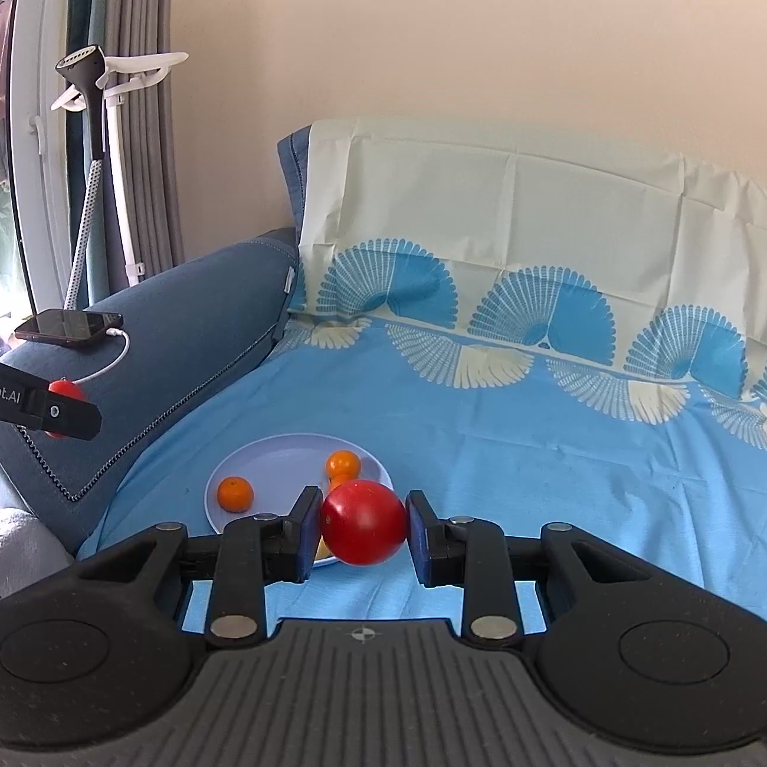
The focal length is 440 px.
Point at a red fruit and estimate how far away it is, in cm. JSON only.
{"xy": [364, 520], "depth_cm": 12.6}
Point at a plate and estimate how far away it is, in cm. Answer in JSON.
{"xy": [279, 464], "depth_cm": 49.8}
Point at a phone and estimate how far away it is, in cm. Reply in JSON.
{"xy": [56, 325], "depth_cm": 44.2}
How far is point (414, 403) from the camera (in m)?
0.624
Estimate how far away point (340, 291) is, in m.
0.788
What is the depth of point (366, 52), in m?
0.723
